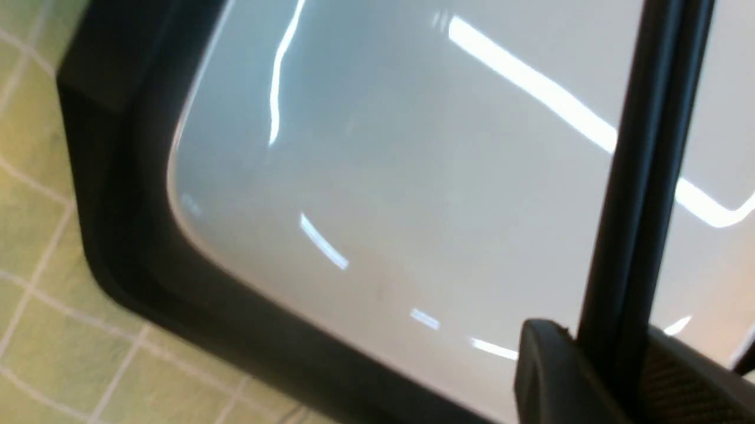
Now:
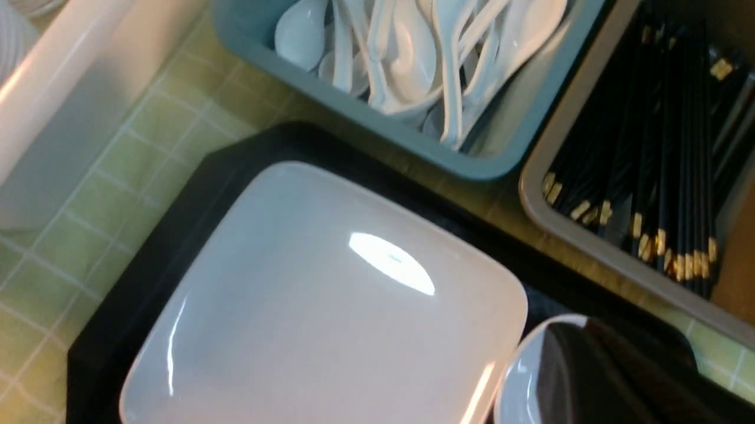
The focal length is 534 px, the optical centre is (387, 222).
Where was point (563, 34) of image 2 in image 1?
out of view
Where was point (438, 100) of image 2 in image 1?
out of view
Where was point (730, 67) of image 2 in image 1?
out of view
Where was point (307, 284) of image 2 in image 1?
out of view
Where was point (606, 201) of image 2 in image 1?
out of view
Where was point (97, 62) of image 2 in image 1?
out of view
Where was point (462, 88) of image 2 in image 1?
out of view
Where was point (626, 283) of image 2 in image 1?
out of view
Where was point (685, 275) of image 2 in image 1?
out of view
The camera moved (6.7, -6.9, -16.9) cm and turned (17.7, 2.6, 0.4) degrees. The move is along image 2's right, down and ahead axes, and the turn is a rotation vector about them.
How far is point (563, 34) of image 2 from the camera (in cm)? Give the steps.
Same point in image 1: out of view, so can't triangulate
Depth by eye ~ 34.7 cm
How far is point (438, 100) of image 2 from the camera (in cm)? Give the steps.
Same point in image 1: out of view, so can't triangulate
Depth by eye ~ 36.6 cm
